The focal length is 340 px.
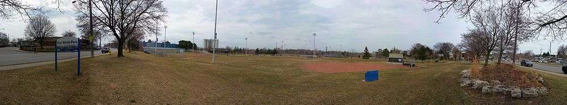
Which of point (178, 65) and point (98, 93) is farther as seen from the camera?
point (178, 65)

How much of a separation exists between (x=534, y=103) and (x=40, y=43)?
7105 centimetres

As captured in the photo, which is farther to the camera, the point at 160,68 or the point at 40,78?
the point at 160,68

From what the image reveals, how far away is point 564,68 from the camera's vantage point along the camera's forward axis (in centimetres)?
2412

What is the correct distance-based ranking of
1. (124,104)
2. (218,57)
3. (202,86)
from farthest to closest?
1. (218,57)
2. (202,86)
3. (124,104)

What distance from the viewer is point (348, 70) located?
2969 cm

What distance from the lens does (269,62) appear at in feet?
142

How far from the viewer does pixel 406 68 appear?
106 feet

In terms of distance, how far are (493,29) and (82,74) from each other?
25845 millimetres

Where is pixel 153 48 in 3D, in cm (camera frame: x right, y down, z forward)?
(-2621, -74, 6825)

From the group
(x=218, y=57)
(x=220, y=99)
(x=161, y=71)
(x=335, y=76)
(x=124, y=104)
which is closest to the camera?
(x=124, y=104)

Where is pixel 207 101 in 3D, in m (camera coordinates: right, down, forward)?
(-2.66, 1.73, 11.80)

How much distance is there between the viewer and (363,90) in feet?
46.6

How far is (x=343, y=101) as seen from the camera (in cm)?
1211

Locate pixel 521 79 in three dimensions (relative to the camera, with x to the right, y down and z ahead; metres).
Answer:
(7.58, 0.86, 10.80)

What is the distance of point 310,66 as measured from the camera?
120 feet

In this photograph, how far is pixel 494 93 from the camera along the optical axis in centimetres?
1016

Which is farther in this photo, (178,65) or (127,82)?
(178,65)

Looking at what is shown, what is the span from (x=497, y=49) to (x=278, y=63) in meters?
25.9

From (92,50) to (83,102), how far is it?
679 inches

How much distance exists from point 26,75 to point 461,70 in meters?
19.4

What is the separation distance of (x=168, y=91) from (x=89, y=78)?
119 inches

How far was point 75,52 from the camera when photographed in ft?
132
